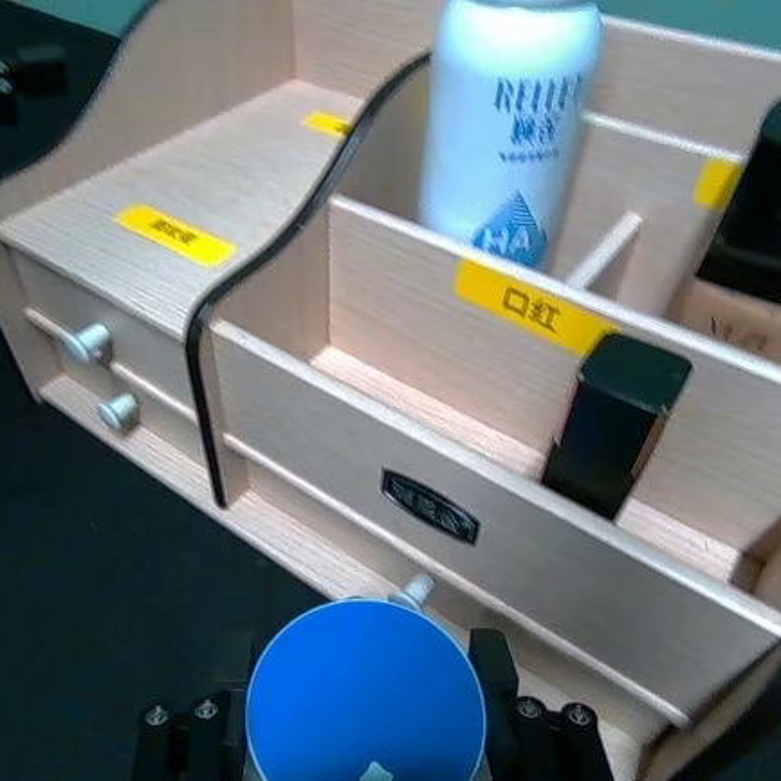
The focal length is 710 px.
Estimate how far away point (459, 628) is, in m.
0.23
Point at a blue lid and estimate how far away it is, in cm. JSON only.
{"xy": [363, 704], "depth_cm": 13.9}
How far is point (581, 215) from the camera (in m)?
0.24
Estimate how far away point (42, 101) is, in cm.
52.8
